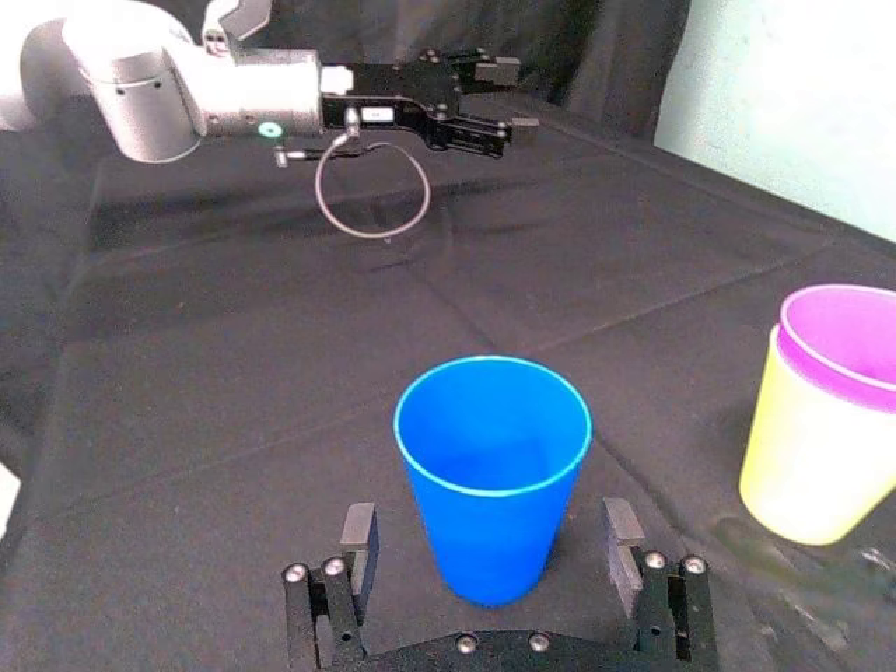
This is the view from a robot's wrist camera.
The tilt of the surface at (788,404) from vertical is 7 degrees.
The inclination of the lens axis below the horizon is 37 degrees.
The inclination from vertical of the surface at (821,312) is 7 degrees.
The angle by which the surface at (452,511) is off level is 82 degrees.
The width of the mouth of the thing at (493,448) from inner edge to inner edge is 0.060 metres.
